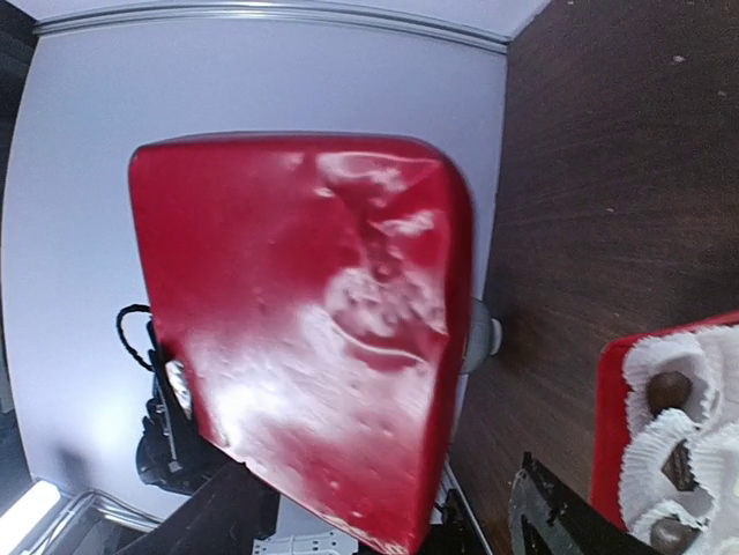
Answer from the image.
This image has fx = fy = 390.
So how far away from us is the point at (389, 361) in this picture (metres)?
Approximately 0.124 metres.
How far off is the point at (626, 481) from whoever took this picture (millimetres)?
Its depth is about 192 millimetres.
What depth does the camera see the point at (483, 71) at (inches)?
Somewhere near 23.5 inches.
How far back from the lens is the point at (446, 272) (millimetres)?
109 millimetres from the camera.
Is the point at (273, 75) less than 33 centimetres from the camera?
No.
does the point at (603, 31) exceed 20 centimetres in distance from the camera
Yes.
